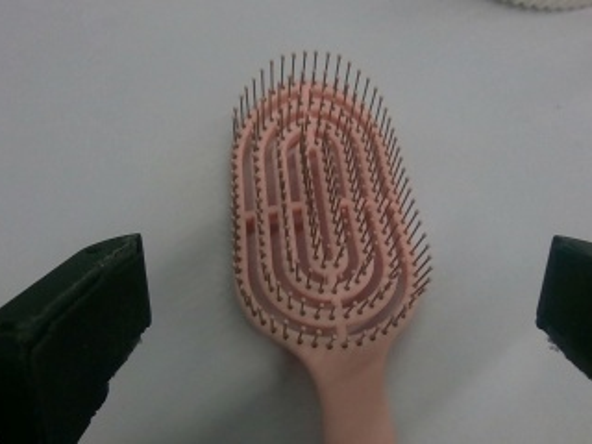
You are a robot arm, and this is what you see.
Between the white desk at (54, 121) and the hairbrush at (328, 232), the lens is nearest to the hairbrush.
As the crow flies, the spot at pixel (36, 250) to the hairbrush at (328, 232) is 12.3 centimetres.
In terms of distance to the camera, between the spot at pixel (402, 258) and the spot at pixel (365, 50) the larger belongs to the spot at pixel (365, 50).
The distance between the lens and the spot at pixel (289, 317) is 14.6 centimetres.
